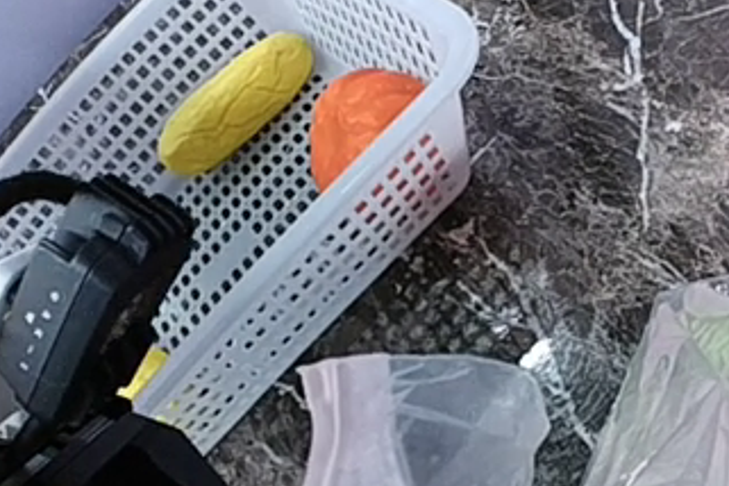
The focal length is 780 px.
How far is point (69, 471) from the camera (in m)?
0.187
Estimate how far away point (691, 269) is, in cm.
34.6
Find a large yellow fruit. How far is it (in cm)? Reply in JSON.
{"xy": [248, 94], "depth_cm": 46.3}
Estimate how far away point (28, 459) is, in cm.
18.5
